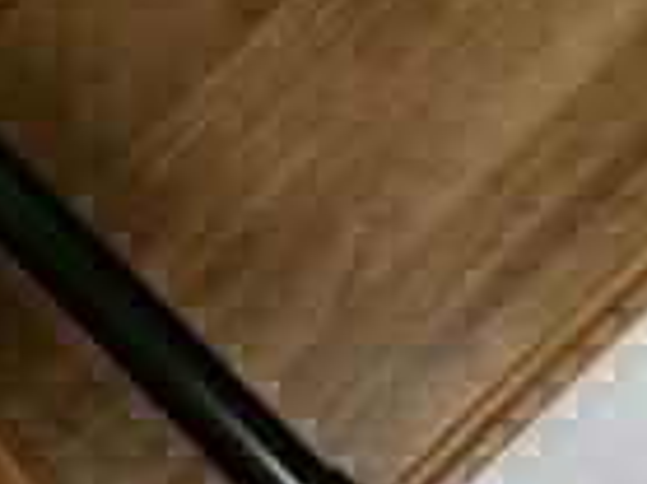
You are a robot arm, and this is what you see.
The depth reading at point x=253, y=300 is 18 in.
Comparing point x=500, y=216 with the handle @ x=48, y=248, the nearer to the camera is the handle @ x=48, y=248.
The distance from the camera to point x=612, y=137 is 18 in.
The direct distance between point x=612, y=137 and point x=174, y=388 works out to 7 in.
